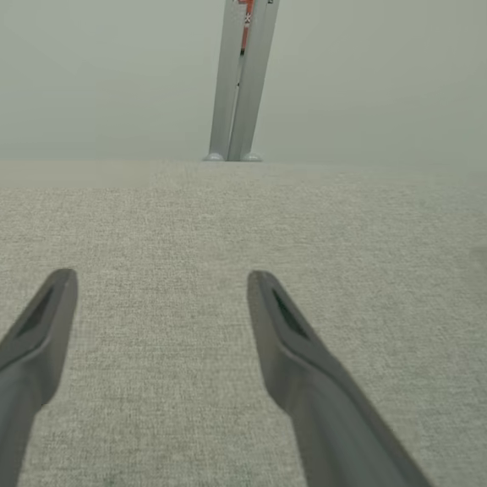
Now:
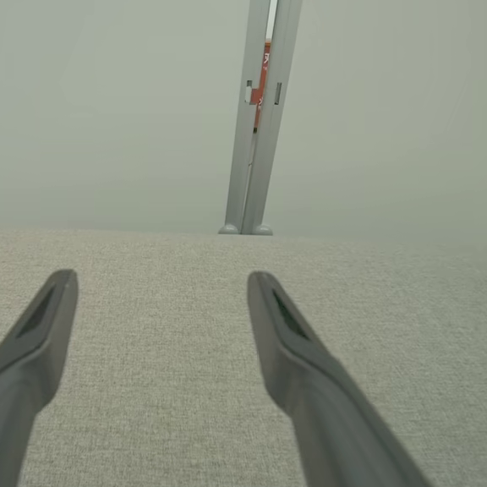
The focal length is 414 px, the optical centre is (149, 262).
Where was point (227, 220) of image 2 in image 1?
[212, 146]
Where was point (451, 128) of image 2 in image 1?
[468, 35]
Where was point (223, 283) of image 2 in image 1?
[210, 222]
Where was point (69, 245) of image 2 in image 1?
[18, 177]
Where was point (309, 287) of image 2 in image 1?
[317, 224]
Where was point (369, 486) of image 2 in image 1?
on the gripper
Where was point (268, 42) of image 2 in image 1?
out of view
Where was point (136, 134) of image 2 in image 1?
[103, 43]
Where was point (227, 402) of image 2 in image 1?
[219, 389]
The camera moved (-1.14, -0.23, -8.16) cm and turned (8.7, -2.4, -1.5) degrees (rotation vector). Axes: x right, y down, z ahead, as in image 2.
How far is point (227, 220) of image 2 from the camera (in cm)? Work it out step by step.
Match in image 1: (212, 146)
Lens distortion: small
Without the rotation = (212, 146) rotated by (-8.7, 2.4, 1.5) degrees = (230, 213)
Shift in y = 213 − 220 = -7 px, too small to triangulate
Estimated depth ≈ 80.2 cm
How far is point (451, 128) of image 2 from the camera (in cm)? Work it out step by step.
Match in image 1: (468, 35)
Lens distortion: too large to triangulate
Estimated depth ≈ 71.0 cm
